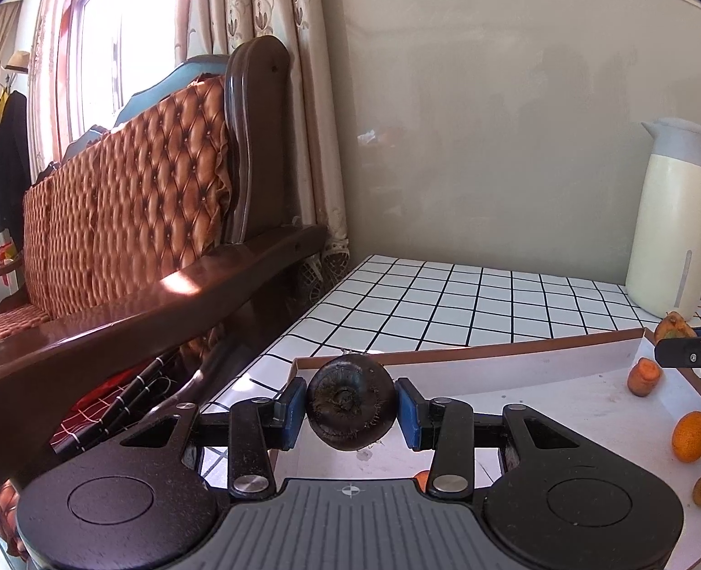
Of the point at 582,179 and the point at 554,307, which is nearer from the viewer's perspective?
the point at 554,307

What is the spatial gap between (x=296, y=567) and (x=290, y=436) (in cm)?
6.3

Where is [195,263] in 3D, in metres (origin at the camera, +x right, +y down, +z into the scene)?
(-0.203, -0.031, 0.415)

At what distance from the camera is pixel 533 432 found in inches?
3.12

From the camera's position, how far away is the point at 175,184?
0.489 meters

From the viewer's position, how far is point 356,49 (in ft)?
1.613

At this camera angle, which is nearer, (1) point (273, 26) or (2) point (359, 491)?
(2) point (359, 491)

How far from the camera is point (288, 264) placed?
47.2 centimetres

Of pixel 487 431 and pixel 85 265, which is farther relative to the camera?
pixel 85 265

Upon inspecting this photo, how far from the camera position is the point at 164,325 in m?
0.286

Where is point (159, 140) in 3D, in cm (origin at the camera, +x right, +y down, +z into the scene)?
(-34.0, -26.4, 50.1)

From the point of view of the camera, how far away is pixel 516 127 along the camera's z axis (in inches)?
17.38

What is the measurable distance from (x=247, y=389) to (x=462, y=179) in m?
0.443

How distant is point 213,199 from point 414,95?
0.357m

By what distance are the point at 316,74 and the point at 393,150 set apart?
0.188 meters

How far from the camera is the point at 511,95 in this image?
1.393 feet

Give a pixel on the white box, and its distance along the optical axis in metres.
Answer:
(510, 360), 0.244 metres

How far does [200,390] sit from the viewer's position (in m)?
0.411

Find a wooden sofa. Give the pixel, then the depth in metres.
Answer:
[137,244], 0.548 metres

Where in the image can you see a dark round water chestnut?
[350,404]
